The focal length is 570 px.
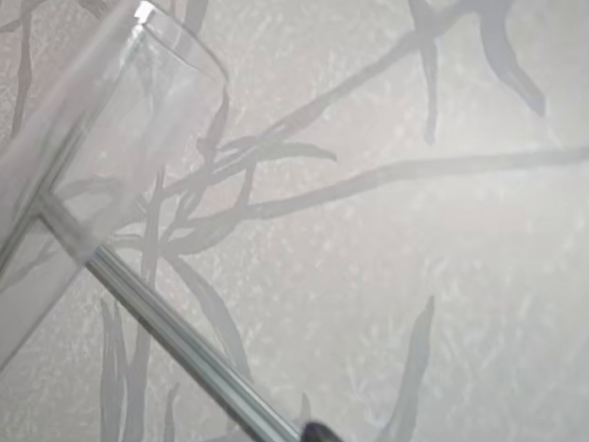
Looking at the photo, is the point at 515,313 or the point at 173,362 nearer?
the point at 515,313

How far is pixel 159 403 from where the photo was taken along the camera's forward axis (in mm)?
788

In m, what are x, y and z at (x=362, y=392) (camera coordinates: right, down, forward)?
(0.059, 0.170, 0.731)

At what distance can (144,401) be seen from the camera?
795 millimetres

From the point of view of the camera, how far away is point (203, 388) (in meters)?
0.78

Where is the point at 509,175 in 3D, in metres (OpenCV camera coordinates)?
(0.207, -0.052, 0.724)

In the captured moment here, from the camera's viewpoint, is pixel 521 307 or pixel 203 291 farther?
pixel 203 291

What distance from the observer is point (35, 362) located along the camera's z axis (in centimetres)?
85.3

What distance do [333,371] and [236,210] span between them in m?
0.21

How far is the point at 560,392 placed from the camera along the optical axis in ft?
2.25

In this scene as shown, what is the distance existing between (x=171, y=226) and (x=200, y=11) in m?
0.32

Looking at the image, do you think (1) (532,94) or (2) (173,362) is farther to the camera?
(2) (173,362)

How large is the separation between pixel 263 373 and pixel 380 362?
13.2 centimetres

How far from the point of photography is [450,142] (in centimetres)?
74.3

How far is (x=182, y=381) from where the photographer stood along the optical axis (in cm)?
78.5

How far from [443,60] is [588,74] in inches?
5.02

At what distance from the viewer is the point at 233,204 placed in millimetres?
806

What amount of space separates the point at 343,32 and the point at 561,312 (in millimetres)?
362

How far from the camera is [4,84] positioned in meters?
0.77

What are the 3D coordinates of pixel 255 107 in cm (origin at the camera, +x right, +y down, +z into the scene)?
(-5.3, -14.5, 81.8)

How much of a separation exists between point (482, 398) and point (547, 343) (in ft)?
0.25
